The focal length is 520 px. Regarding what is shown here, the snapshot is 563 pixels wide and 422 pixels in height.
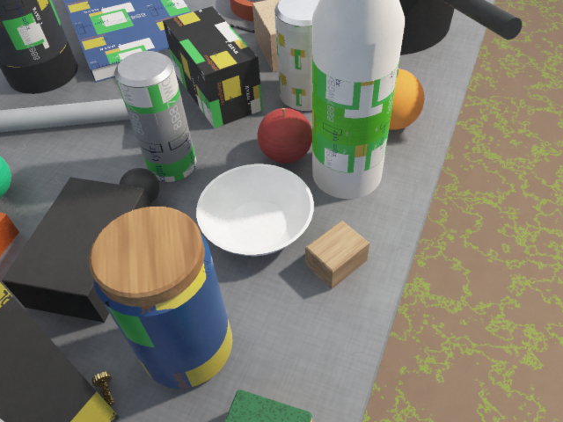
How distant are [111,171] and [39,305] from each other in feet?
0.568

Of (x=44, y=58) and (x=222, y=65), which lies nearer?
(x=222, y=65)

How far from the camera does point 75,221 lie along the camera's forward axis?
0.486 metres

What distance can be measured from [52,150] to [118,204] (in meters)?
0.174

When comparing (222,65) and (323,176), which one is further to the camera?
(222,65)

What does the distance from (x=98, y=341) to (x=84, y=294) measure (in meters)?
0.051

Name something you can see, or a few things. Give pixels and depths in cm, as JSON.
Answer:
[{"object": "hammer", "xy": [31, 118], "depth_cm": 62.0}, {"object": "bowl", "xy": [255, 209], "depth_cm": 54.1}, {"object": "can", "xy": [157, 114], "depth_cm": 49.9}, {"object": "box", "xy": [67, 247], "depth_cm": 46.8}]

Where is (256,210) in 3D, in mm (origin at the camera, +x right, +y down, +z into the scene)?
(-25, 0, 540)

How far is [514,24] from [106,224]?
430mm

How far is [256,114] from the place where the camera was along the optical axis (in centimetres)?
64.0

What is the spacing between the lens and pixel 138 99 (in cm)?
48.4

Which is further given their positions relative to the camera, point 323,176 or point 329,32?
point 323,176

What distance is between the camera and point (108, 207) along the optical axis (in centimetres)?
49.5

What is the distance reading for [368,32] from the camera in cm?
40.1

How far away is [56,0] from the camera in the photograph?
0.827 m

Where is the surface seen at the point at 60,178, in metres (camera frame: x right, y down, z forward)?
(-0.241, -0.035, 0.586)

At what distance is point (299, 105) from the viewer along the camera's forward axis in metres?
0.630

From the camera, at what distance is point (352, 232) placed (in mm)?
483
